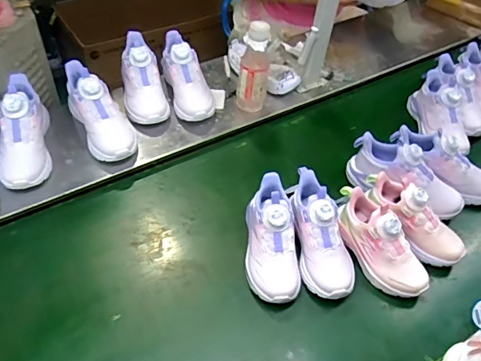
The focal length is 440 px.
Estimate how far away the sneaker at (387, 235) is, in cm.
73.3
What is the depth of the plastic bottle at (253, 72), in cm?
90.6
